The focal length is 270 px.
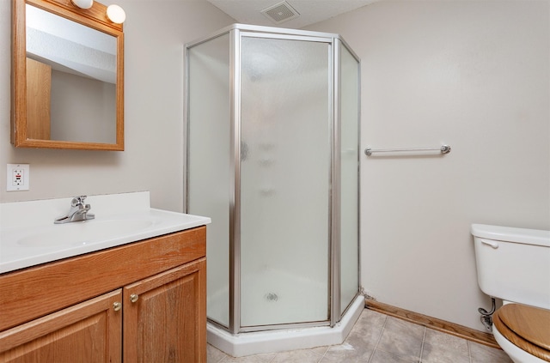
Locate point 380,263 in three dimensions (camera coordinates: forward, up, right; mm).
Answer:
(1967, -601, 775)

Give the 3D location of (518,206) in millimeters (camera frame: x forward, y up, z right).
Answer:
(1493, -139, 1361)

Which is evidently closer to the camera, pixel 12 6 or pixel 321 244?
pixel 12 6

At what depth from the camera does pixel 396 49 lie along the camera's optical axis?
6.10 feet

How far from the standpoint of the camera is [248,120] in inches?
61.2

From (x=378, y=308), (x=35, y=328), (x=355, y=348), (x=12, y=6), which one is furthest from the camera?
(x=378, y=308)

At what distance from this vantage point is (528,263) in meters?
1.35

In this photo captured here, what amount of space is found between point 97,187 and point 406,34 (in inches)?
83.9

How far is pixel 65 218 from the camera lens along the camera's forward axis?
119cm

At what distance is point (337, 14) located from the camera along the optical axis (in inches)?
82.1

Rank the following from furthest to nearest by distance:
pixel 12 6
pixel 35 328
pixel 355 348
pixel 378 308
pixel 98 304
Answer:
pixel 378 308 > pixel 355 348 > pixel 12 6 > pixel 98 304 > pixel 35 328

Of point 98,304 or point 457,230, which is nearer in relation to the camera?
point 98,304

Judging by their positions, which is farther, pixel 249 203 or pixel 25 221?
pixel 249 203

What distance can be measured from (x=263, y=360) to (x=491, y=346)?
1.32 metres

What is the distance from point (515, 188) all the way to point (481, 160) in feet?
0.73

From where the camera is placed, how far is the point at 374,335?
1.66m

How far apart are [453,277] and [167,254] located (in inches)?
67.7

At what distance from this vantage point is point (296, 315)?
164 centimetres

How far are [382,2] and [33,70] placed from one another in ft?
6.93

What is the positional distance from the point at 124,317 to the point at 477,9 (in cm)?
238

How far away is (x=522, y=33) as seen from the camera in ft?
4.85

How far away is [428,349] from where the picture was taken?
154cm

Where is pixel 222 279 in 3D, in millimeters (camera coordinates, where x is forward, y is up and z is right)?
(1645, -603, -325)
